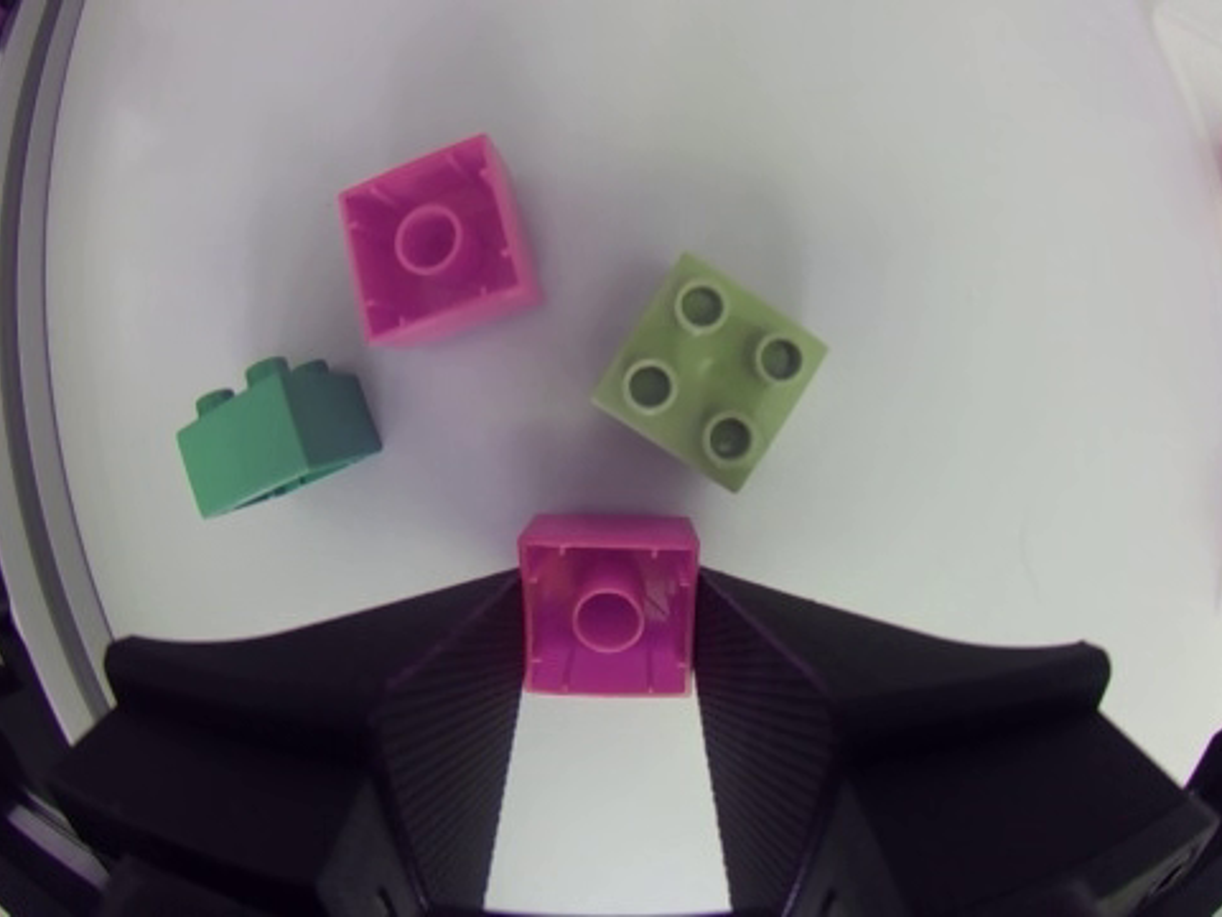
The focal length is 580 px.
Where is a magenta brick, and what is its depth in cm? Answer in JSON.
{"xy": [609, 592], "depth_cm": 9.2}
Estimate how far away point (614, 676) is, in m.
0.096
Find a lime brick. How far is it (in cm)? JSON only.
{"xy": [714, 370], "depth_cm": 9.9}
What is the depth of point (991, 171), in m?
0.110
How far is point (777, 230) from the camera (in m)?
0.115
